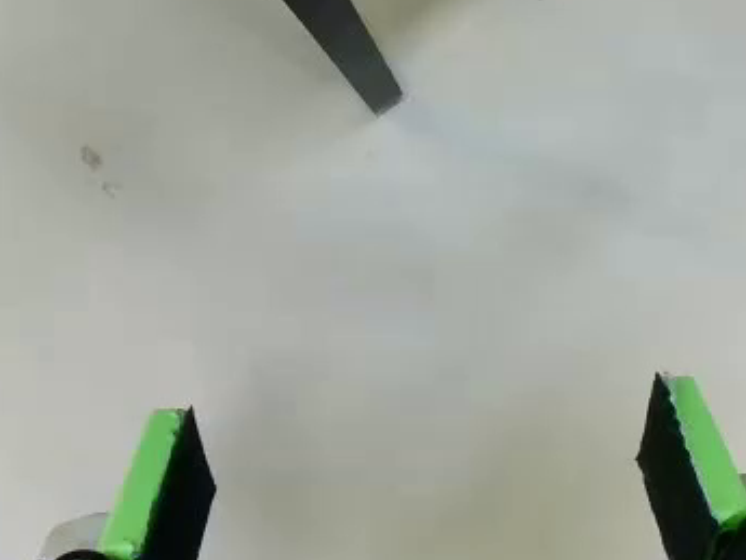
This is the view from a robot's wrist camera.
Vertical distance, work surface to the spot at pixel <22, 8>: 0.0 cm.
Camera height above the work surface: 24.2 cm.
